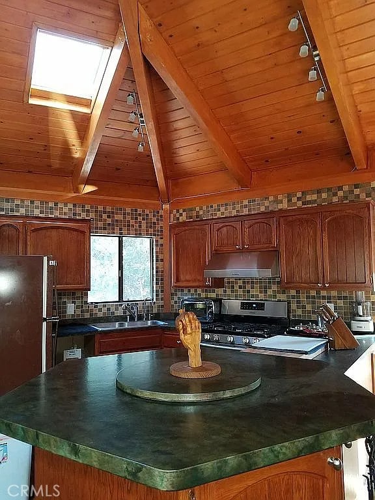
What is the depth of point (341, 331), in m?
3.330
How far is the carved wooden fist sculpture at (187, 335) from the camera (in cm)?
175.5
